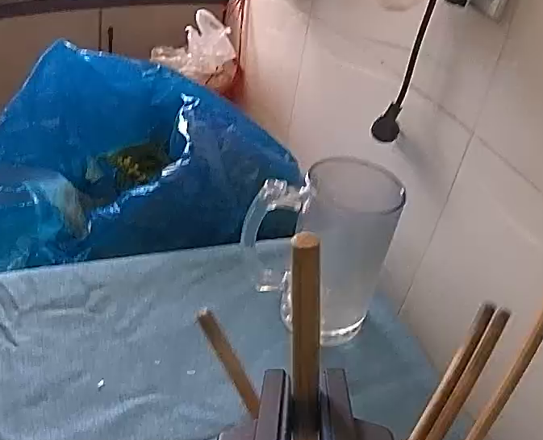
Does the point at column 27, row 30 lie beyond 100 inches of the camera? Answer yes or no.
no
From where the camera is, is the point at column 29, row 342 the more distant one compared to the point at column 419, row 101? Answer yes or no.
no
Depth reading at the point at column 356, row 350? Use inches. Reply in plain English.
Roughly 17.0 inches.
